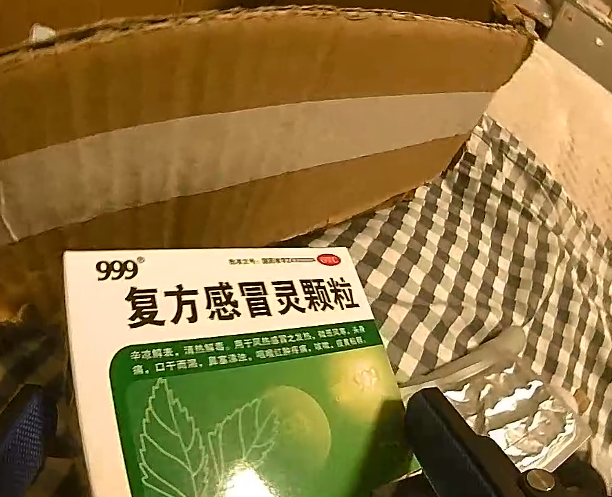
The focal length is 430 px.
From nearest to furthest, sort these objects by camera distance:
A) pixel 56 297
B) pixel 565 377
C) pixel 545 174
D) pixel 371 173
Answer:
1. pixel 56 297
2. pixel 371 173
3. pixel 565 377
4. pixel 545 174

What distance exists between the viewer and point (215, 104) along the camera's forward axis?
95mm

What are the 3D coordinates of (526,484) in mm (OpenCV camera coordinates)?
(47, 46, 68)

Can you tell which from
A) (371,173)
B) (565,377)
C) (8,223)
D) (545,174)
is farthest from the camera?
(545,174)

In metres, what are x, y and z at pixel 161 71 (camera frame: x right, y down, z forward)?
(-0.028, -0.037, 0.078)

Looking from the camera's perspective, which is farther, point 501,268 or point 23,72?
point 501,268

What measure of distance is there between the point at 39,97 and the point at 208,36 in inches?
1.41

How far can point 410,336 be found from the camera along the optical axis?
0.689 feet

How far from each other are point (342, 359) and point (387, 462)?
0.099 feet

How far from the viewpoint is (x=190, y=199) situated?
121mm

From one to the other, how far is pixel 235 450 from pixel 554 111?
0.45 meters

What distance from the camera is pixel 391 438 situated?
102 mm

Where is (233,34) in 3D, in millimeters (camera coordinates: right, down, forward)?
(-14, -46, 81)

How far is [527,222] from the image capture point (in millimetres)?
289

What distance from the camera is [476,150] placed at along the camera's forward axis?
31.1 centimetres

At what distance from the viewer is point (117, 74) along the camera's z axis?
72 mm

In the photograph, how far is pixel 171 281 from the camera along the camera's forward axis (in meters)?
0.10

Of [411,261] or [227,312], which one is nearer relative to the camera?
[227,312]

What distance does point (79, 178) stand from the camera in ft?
0.29

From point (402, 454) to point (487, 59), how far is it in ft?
0.51

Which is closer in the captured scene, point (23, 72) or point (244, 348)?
point (23, 72)

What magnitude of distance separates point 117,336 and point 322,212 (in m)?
0.12

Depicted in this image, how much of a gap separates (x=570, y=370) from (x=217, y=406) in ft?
0.85
